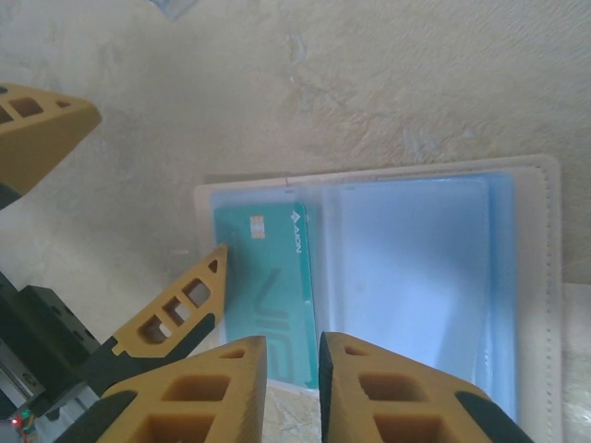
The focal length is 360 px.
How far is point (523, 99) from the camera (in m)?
0.115
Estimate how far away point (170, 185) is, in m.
0.220
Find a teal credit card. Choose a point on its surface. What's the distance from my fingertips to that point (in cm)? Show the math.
Where the fingertips would meet: at (296, 350), depth ≈ 9.4 cm
Teal credit card: at (270, 304), depth ≈ 17.8 cm
Forward = object depth − fingertip depth = 17.8 − 9.4 = 8.4 cm
Right of the fingertips ≈ -1.2 cm
Down from the fingertips ≈ 0.8 cm
Straight-line distance = √(forward² + right² + down²) = √(8.4² + (-1.2)² + 0.8²) = 8.5 cm
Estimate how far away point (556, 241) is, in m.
0.113
